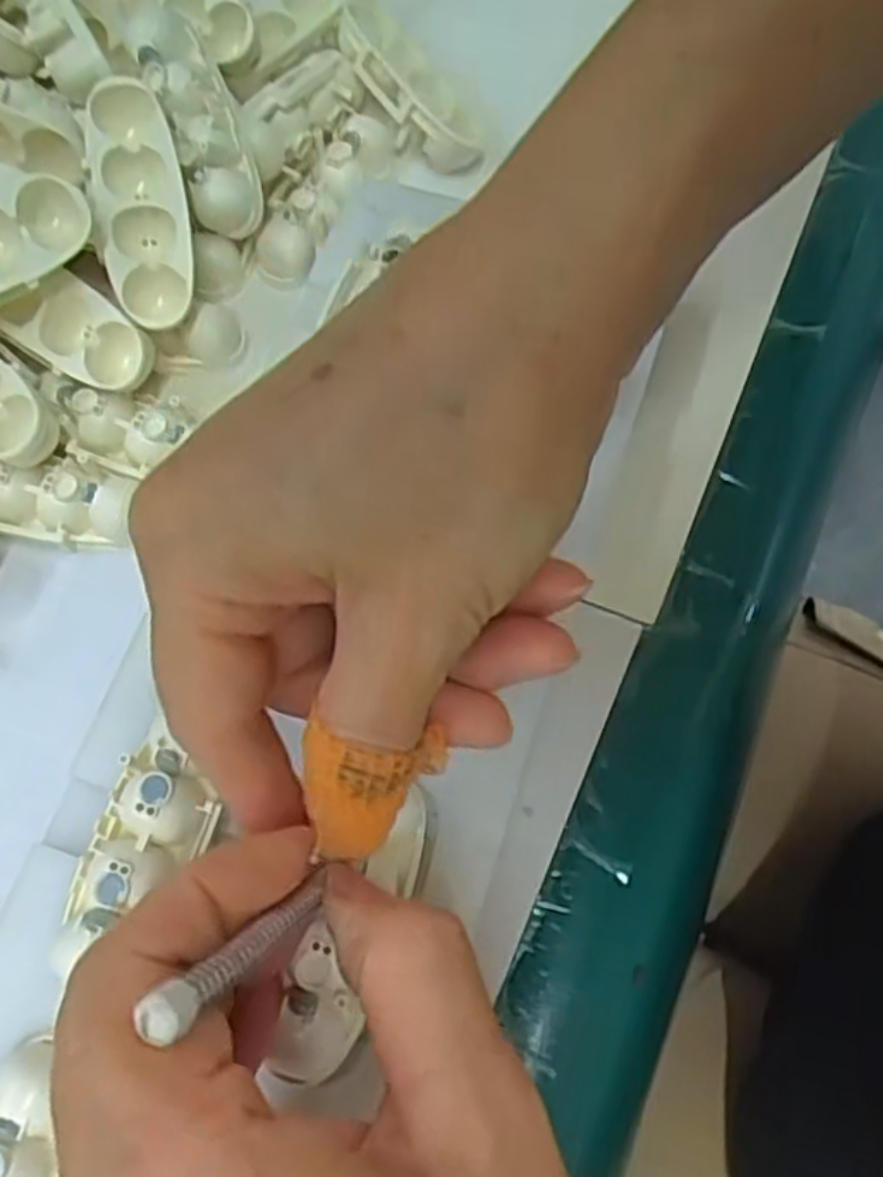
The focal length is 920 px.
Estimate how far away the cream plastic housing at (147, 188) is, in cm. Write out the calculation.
Edges: (124, 77), (153, 331)
True size: about 7.0 cm
Apparent size = sqrt((153 - 124)^2 + (331 - 77)^2) = 256 px
Distance from the camera = focal length * true size / apparent size = 920 * 7.0 / 256 = 25.2 cm
